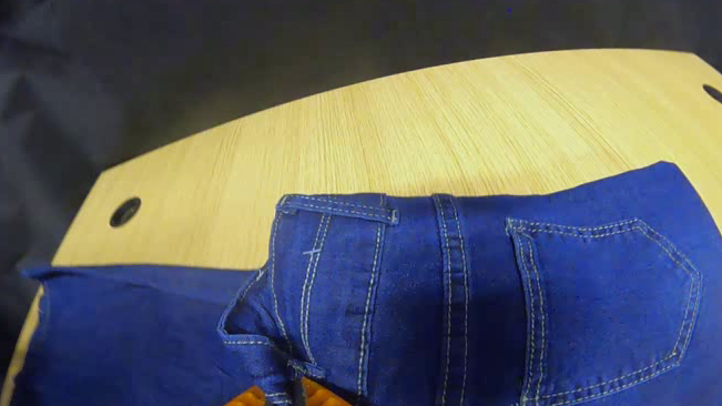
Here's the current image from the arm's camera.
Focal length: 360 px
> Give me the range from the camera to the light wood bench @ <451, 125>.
33.5 centimetres
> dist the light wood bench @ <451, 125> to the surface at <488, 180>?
8.7 centimetres
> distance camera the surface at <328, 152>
34.8 centimetres
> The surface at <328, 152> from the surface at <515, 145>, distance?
18.0 centimetres
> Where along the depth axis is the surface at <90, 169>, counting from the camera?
44.6 centimetres
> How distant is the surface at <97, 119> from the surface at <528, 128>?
53.6 centimetres
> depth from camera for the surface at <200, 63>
36.3 centimetres
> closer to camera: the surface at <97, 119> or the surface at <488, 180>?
the surface at <488, 180>
